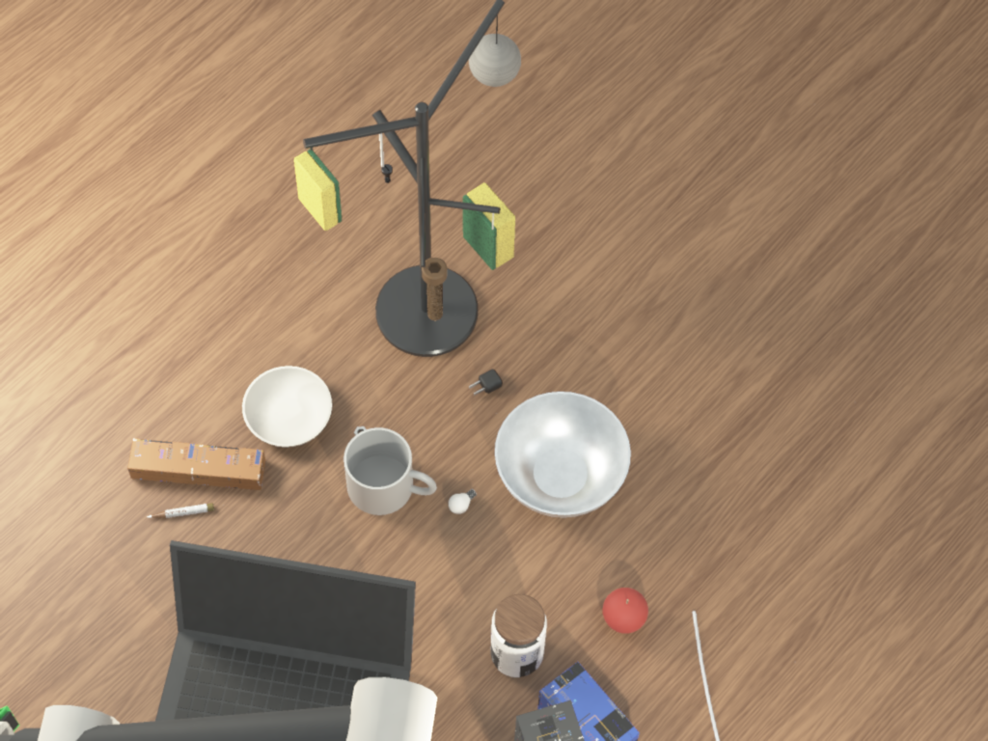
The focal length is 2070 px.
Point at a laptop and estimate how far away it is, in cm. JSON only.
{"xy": [279, 633], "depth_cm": 267.8}
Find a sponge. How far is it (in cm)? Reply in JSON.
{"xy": [481, 228], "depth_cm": 272.5}
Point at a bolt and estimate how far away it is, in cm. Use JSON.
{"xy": [434, 284], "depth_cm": 252.9}
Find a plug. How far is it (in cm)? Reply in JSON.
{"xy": [488, 382], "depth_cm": 287.9}
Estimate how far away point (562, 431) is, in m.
2.854
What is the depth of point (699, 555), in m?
2.789
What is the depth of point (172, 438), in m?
2.855
